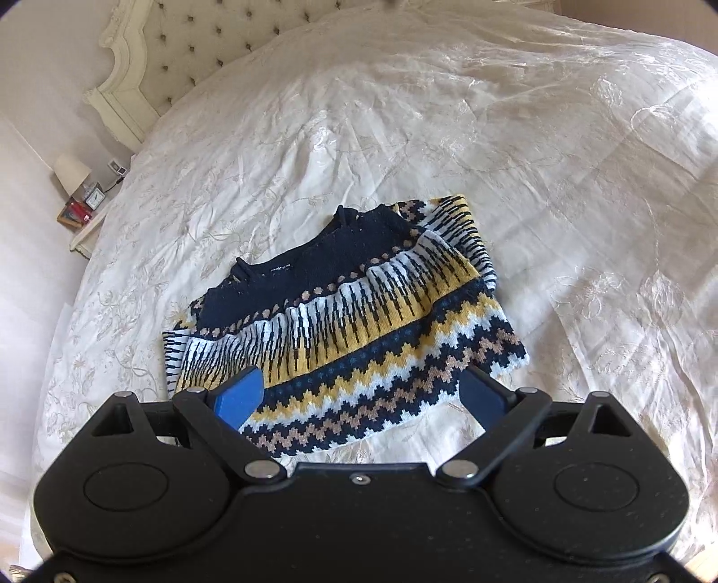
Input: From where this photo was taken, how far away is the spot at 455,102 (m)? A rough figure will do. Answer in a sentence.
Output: The range from the camera to the spot at 455,102 is 0.50 meters.
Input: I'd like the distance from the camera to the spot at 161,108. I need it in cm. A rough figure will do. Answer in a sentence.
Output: Looking through the camera, the spot at 161,108 is about 126 centimeters away.
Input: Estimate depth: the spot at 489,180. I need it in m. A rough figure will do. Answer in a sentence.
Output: The spot at 489,180 lies at roughly 0.36 meters from the camera.
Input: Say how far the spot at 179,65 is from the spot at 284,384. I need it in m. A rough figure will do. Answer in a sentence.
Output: The actual distance between the spot at 179,65 and the spot at 284,384 is close to 1.64 meters.
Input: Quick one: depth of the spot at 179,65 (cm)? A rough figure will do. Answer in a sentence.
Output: The distance from the camera to the spot at 179,65 is 113 centimeters.
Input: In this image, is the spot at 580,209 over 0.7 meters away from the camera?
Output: Nope.
